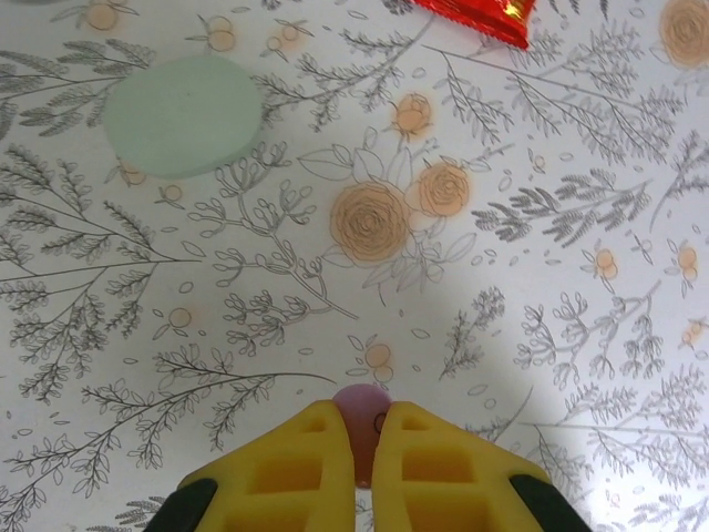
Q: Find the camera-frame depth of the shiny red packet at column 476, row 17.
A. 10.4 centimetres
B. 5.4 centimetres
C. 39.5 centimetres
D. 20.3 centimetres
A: D.
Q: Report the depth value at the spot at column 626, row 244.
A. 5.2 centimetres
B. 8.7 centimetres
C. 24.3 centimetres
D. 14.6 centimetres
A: C.
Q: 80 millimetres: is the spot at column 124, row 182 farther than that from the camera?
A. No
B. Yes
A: B.
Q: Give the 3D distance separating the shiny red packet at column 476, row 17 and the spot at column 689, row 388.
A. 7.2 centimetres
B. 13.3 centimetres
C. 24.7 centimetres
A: C.
